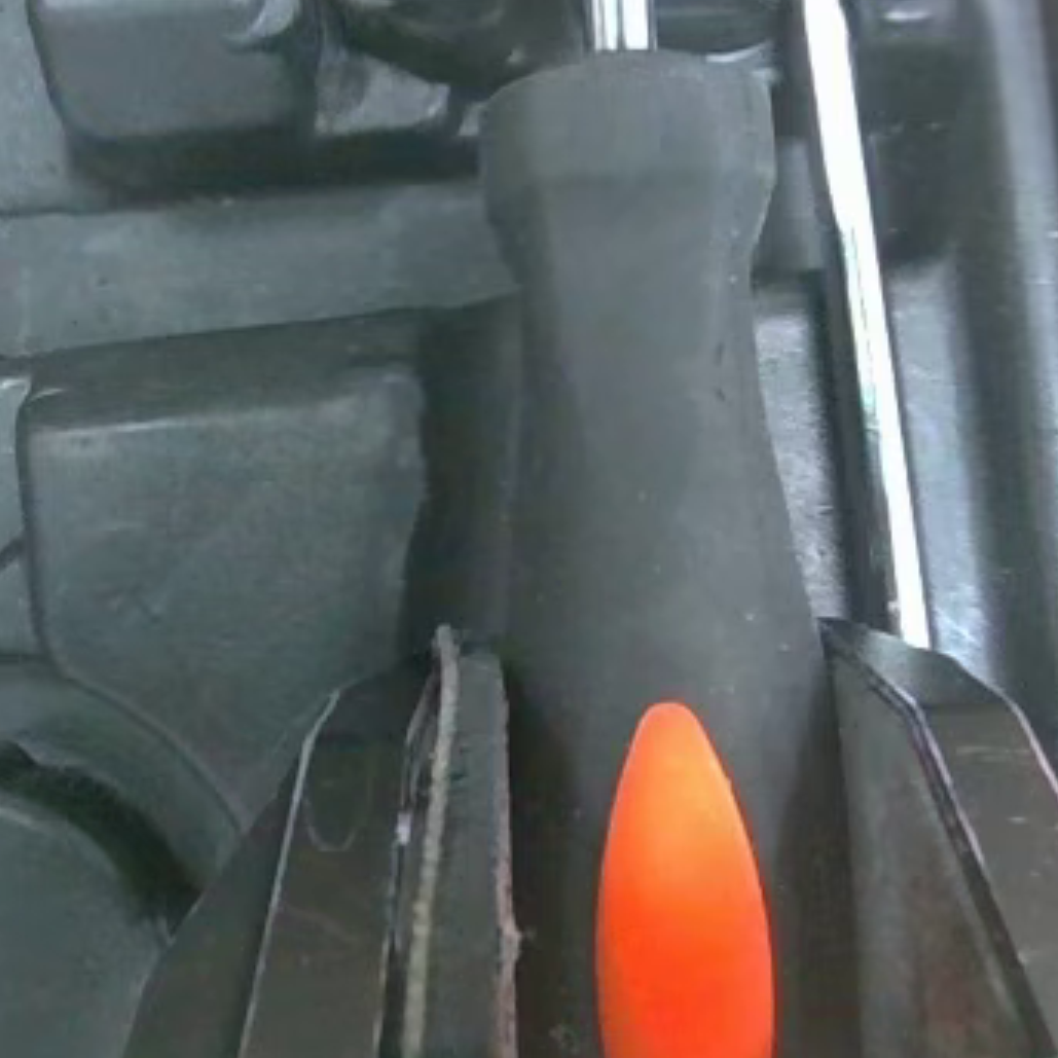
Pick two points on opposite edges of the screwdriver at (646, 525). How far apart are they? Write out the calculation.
Real size ≈ 1.9 cm
Opposite edges: (514, 531), (785, 519)
Size in the image = √((785 - 514)² + (531 - 519)²) = 271 px
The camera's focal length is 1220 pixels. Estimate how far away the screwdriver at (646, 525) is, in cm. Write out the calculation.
Distance from the camera = focal length · real size / size in the image = 1220 · 1.9 / 271 = 8.6 cm
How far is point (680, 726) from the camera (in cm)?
7.9
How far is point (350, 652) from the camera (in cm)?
10.6
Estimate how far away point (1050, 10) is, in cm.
10.7
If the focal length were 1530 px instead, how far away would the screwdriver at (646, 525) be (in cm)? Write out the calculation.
Distance from the camera = focal length · real size / size in the image = 1530 · 1.9 / 271 = 10.7 cm
